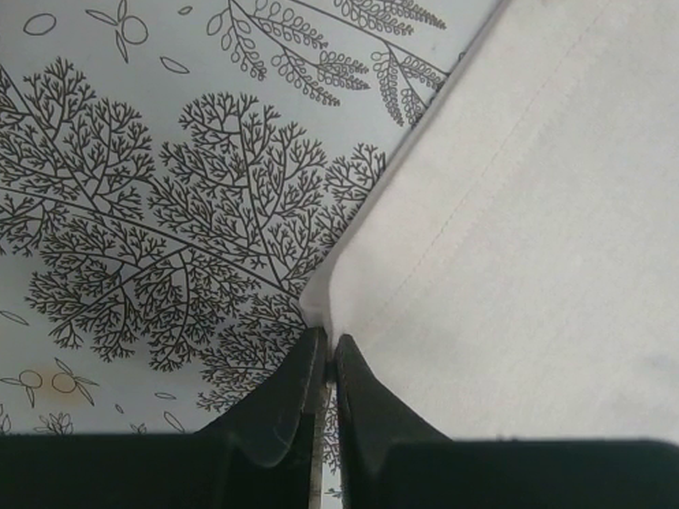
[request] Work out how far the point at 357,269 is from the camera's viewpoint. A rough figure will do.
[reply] 143 millimetres
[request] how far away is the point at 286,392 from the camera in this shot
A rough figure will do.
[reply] 97 millimetres
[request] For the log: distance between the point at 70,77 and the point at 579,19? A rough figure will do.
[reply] 117 millimetres
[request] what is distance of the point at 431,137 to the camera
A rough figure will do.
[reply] 132 millimetres
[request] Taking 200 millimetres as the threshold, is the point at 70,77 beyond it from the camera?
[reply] no
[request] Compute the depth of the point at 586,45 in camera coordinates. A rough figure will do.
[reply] 128 millimetres
